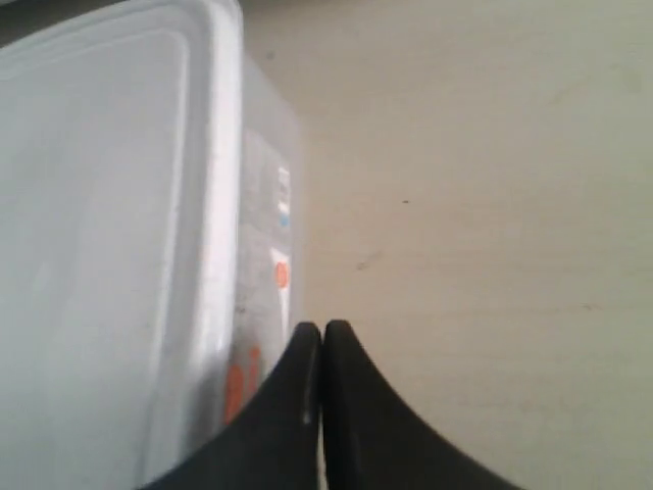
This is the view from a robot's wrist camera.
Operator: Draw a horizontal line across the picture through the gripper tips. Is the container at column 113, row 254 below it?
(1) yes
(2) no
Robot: 2
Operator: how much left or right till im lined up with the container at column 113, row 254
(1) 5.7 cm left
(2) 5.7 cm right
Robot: 1
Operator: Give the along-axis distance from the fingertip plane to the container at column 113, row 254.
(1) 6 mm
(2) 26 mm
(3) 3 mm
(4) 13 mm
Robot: 2
